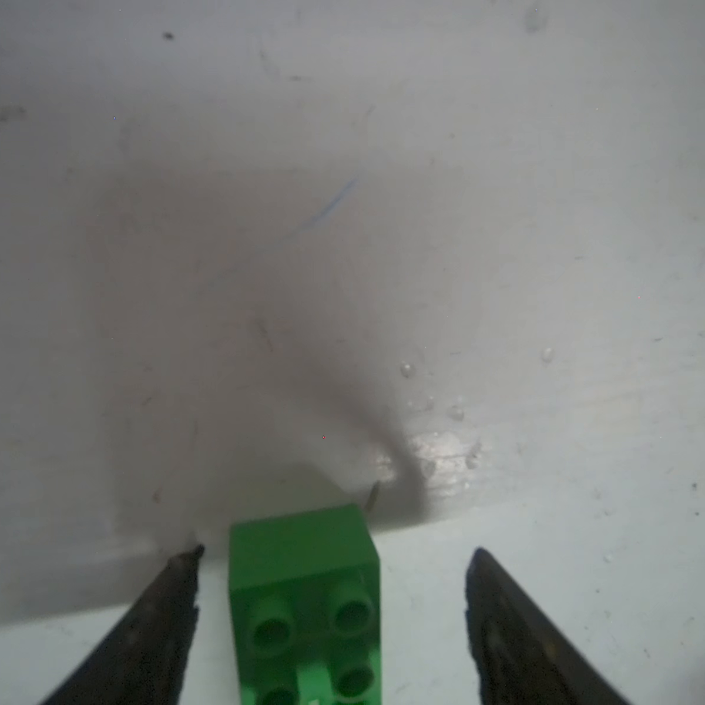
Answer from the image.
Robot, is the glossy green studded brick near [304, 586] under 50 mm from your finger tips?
Yes
